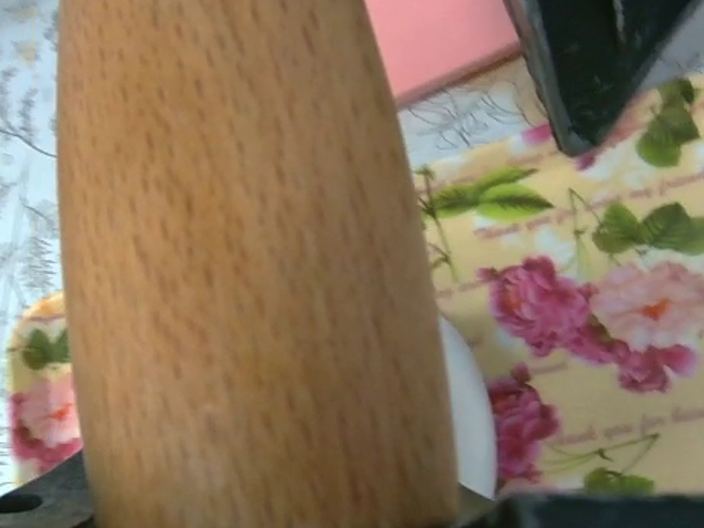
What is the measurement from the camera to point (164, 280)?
0.060m

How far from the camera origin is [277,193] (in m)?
0.062

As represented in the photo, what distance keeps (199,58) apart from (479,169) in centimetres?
19.5

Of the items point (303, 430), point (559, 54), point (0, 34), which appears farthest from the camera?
point (0, 34)

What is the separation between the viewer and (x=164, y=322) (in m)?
0.059

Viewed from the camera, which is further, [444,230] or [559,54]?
[444,230]

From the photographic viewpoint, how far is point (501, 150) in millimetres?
247

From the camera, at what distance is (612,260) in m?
0.238

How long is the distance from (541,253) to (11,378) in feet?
0.688

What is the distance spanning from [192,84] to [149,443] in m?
0.035

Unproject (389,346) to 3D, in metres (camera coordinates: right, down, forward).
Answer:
(0.003, 0.008, 0.064)

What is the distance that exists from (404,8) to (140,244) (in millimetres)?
258

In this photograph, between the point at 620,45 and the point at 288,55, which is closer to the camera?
the point at 288,55

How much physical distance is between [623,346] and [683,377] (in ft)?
0.061

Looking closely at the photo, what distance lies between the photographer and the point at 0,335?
0.281 meters

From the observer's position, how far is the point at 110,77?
67mm

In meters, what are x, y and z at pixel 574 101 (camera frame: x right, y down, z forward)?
(0.070, -0.051, 0.226)

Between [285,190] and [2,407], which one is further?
[2,407]

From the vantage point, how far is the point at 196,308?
0.059 metres

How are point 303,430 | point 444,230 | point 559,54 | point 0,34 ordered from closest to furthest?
point 303,430 < point 559,54 < point 444,230 < point 0,34

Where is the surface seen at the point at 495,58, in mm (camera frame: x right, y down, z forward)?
(54, -79, 273)

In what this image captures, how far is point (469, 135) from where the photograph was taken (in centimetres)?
26.9
